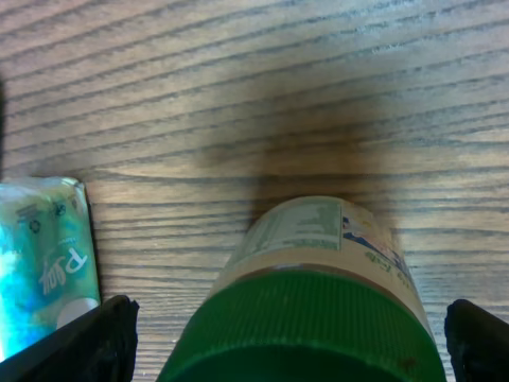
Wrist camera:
Input: If a cursor that belongs on the teal packet near [31, 279] sat on the green ribbed lid near [297, 325] instead, which way would it be off, right or left?
Output: right
Input: Cutting the photo along a vertical line between the green ribbed lid near [297, 325] and the teal packet near [31, 279], which half, left or right, would the green ribbed lid near [297, 325] end up in?
Output: right
Input: Towing the teal packet near [31, 279] and the green ribbed lid near [297, 325] away from the lens together, is the green ribbed lid near [297, 325] the trailing one?
Output: yes
